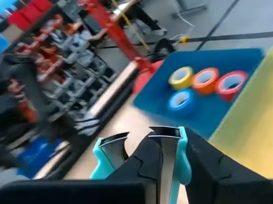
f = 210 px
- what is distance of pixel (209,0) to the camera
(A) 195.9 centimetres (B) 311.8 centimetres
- (B)
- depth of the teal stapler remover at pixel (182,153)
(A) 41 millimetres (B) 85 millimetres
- (B)
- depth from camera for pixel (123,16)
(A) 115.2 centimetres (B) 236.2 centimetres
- (B)
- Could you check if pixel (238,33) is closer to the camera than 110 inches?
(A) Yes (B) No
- (A)
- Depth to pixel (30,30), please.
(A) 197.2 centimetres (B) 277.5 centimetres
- (A)
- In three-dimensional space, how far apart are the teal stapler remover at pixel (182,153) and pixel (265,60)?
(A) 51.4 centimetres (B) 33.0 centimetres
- (B)
